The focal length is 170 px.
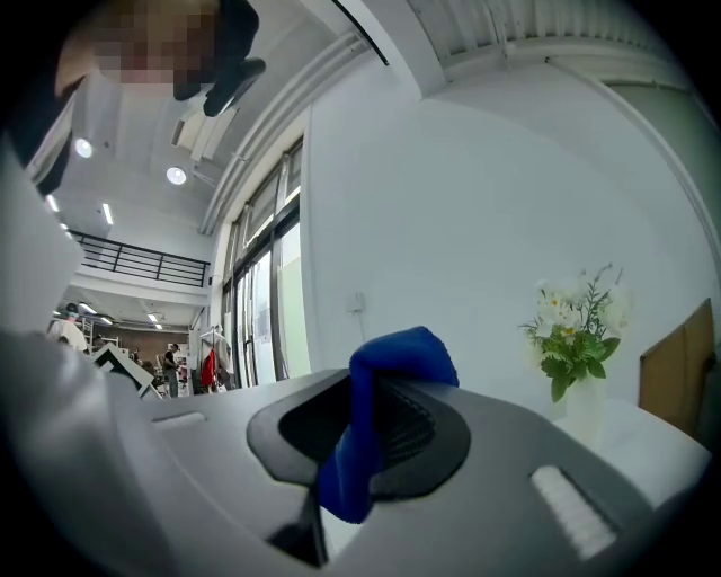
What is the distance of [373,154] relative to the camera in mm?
865

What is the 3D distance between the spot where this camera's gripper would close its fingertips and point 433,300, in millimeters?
552

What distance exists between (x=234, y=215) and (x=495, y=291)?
17.421 ft

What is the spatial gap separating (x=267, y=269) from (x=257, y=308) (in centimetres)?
52.7

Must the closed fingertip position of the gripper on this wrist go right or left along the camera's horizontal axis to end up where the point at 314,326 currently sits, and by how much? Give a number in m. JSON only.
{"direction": "left", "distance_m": 0.256}

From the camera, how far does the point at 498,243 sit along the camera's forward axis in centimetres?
48.1

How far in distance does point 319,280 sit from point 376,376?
2.963 feet

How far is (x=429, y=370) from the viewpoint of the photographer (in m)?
0.089

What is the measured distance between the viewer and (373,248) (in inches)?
30.50

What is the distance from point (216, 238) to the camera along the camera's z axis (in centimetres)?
372.4

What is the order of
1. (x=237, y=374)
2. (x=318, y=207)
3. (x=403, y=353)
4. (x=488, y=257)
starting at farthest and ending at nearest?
(x=237, y=374) > (x=318, y=207) > (x=488, y=257) > (x=403, y=353)

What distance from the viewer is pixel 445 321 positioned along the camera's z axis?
557 mm

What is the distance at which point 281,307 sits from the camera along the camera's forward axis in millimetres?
1718

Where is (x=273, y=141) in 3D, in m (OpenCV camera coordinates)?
(-1.646, -2.646, 2.346)

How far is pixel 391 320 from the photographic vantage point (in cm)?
67.7

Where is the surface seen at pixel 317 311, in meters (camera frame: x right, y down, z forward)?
(-0.257, 0.142, 0.926)

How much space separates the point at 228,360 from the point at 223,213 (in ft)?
12.246

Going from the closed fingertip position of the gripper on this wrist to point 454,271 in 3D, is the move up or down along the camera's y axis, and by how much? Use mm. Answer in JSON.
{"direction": "up", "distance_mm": 106}

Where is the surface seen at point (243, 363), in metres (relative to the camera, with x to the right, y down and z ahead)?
(-1.726, 1.119, 2.050)

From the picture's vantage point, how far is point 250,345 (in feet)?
6.562

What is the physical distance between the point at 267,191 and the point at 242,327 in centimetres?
269.4

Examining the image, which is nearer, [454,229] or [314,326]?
[454,229]

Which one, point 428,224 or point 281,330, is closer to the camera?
point 428,224

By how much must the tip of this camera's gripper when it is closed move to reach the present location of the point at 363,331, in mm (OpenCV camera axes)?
(7, 151, 637)

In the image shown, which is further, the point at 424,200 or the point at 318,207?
the point at 318,207

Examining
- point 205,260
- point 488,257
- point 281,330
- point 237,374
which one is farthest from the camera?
point 205,260

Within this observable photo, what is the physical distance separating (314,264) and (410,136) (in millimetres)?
909
